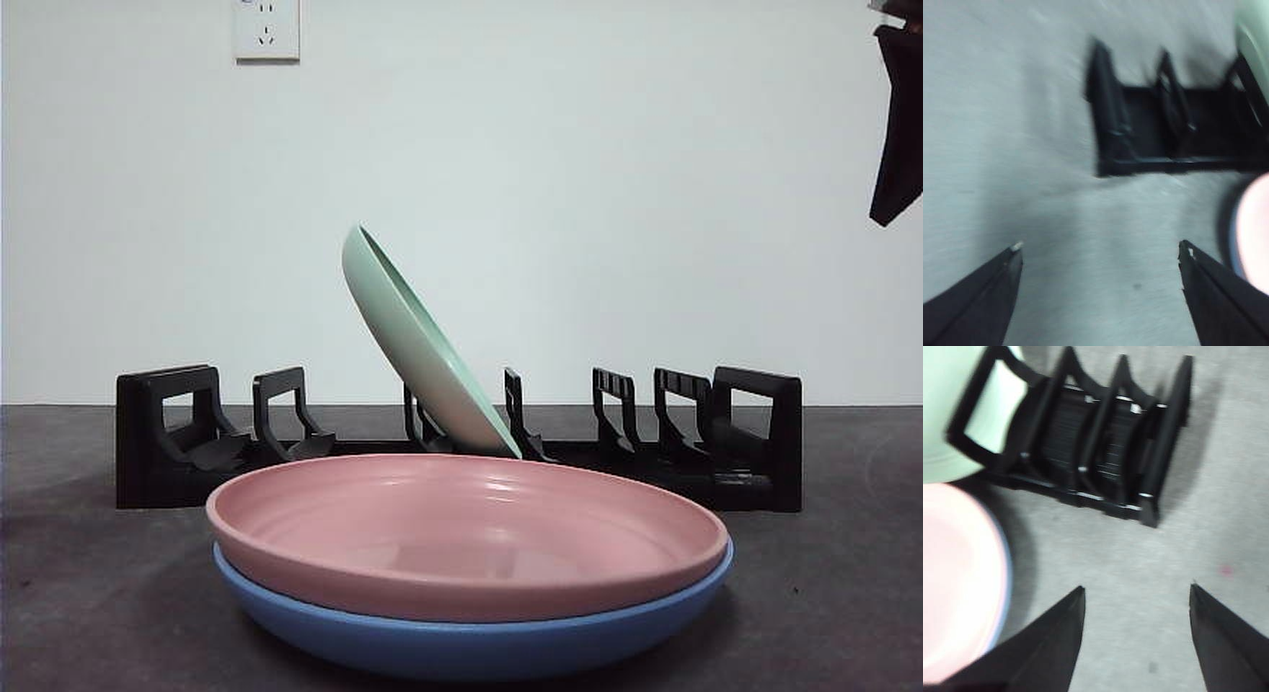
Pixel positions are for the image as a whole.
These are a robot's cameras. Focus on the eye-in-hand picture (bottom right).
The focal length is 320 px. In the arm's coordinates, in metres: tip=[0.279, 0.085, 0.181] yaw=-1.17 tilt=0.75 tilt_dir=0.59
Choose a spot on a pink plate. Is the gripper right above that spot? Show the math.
Pink plate: at (942, 576)
Spot straight below the gripper: (1166, 620)
Error right in the picture: about -0.200 m
Error up in the picture: about 0.036 m
Picture right, in the arm's axes = (cos(yaw), sin(yaw)) = (cos(-1.17), sin(-1.17)) = (0.390, -0.921)
Picture up, in the arm's axes = (-sin(yaw), cos(yaw)) = (0.921, 0.390)
Move = error right * picture right + error up * picture up = -0.200 * (0.390, -0.921) + 0.036 * (0.921, 0.390) = (-0.045, 0.198) m
New position = tip + move = (0.279, 0.085) + (-0.045, 0.198) = (0.234, 0.283) m
Length of the move = sqrt((-0.045)^2 + 0.198^2) = 0.203 m
Lined up (within 0.02 m)? 0.203 >= 0.02, so no
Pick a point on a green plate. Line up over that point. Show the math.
Green plate: at (935, 417)
Spot straight below the gripper: (1166, 620)
Error right in the picture: about -0.206 m
Error up in the picture: about 0.176 m
Picture right, in the arm's axes = (cos(yaw), sin(yaw)) = (cos(-1.17), sin(-1.17)) = (0.390, -0.921)
Picture up, in the arm's axes = (-sin(yaw), cos(yaw)) = (0.921, 0.390)
Move = error right * picture right + error up * picture up = -0.206 * (0.390, -0.921) + 0.176 * (0.921, 0.390) = (0.082, 0.258) m
New position = tip + move = (0.279, 0.085) + (0.082, 0.258) = (0.361, 0.343) m
Length of the move = sqrt(0.082^2 + 0.258^2) = 0.271 m
Already lined up (within 0.02 m)? 0.271 >= 0.02, so no
